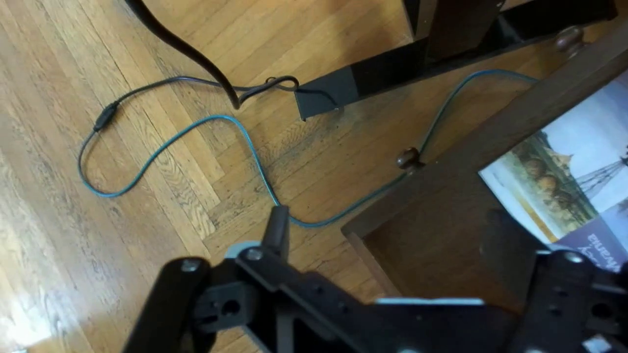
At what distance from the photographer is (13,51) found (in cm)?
111.7

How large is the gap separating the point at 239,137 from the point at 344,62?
32.7cm

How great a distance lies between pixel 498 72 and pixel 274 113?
1.732 feet

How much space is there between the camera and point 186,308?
9.0cm

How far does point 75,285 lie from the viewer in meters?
1.07

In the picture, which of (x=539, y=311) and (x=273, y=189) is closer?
(x=539, y=311)

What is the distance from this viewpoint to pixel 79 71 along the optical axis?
106.0 cm

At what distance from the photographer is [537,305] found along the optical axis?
0.284 ft

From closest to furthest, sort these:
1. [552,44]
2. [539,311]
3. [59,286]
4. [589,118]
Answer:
1. [539,311]
2. [589,118]
3. [552,44]
4. [59,286]

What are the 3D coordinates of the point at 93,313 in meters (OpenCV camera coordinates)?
(-0.651, 0.396, 1.051)

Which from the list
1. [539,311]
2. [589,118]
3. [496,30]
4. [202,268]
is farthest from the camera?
[496,30]

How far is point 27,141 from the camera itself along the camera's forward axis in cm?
110.8

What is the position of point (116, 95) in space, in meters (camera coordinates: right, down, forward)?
(-0.573, -0.235, 1.030)

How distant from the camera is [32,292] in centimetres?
110.6

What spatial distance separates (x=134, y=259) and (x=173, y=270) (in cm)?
104.9

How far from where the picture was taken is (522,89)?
0.78 meters

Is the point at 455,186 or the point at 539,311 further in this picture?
the point at 455,186

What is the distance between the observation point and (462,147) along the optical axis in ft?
1.10

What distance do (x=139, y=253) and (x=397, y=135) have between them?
774 mm

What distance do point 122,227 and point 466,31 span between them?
3.235 feet

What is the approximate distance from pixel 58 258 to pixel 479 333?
1.30 m

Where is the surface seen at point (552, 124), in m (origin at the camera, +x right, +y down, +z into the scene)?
(0.235, -0.054, 0.359)

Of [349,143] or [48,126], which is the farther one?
[48,126]
